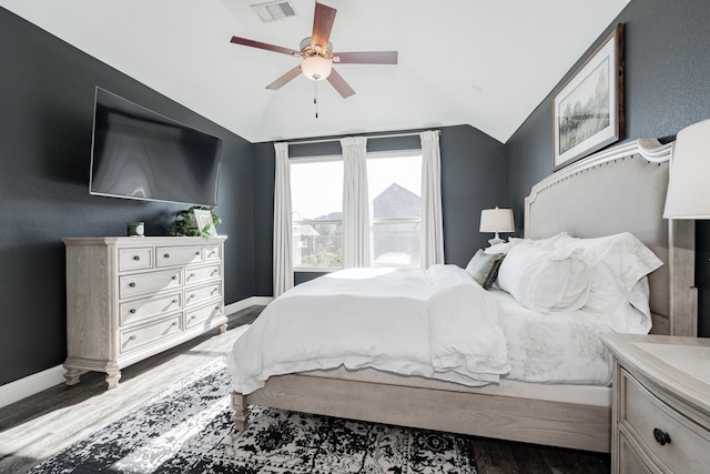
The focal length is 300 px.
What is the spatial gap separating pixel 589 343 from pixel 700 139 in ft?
3.05

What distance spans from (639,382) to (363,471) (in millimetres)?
1185

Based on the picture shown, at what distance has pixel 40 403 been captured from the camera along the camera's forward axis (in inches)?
80.7

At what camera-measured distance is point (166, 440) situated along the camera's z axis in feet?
5.51

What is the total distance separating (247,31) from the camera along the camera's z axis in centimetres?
338

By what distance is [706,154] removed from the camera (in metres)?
0.83

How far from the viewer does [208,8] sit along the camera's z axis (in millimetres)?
2906

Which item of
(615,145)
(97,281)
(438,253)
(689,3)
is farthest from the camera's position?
(438,253)

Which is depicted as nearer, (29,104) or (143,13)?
(29,104)

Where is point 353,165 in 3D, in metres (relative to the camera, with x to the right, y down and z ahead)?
(-0.03, -1.08, 4.62)

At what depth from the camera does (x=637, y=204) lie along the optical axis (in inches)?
61.6

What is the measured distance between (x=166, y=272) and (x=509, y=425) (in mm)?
2810

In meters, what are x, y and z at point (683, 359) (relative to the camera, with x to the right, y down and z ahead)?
(1.03, 0.38, 0.95)

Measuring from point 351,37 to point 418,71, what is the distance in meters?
0.94

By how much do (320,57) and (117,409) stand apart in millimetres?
2914

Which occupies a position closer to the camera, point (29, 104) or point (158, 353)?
point (29, 104)

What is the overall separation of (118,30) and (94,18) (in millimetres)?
180

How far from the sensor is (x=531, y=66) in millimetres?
2525

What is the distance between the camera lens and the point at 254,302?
4.97 metres

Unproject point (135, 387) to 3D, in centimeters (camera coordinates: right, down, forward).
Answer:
(-163, 112, 227)

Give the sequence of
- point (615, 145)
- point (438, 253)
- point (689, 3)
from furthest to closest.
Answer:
point (438, 253) → point (615, 145) → point (689, 3)

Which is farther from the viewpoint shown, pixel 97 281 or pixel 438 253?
pixel 438 253

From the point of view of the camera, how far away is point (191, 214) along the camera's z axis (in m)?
3.36
